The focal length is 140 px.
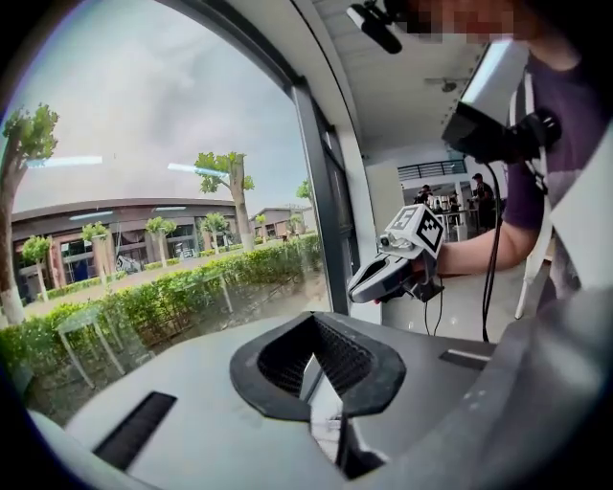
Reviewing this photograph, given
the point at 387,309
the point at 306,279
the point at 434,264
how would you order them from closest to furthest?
the point at 434,264 → the point at 306,279 → the point at 387,309

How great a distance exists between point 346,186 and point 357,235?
623 mm

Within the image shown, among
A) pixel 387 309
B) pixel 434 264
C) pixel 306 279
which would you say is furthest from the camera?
pixel 387 309

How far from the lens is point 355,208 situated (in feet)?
5.491

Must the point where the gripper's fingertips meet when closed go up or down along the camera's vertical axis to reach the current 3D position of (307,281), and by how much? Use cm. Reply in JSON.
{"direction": "down", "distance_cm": 16.7}

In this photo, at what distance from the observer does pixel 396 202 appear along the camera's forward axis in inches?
58.98

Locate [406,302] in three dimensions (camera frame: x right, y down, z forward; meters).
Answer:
(1.162, 0.700, 1.456)

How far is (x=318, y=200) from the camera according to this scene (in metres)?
0.936

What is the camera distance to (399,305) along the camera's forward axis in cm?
144.6

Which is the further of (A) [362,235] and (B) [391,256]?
(A) [362,235]

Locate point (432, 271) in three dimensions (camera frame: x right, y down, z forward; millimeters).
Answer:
(191, 42, 181)

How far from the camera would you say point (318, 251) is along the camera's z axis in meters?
0.938

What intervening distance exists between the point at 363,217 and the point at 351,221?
147 millimetres

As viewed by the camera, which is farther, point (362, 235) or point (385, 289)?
point (362, 235)

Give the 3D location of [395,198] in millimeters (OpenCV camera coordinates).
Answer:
(1007, -531, 1498)

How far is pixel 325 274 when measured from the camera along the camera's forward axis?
3.199 ft

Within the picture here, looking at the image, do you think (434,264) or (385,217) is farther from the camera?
(385,217)

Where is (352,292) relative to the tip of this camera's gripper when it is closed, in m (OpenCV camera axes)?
(0.059, 0.020, 0.097)

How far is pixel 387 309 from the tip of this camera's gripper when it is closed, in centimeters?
176.1

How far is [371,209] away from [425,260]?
1592 millimetres

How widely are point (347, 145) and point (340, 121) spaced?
401 millimetres

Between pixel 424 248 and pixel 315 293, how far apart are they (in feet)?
2.510

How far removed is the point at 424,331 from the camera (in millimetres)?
976

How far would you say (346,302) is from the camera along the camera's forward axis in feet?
3.066

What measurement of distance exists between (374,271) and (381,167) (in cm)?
174.6

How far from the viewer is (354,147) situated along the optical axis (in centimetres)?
158.2
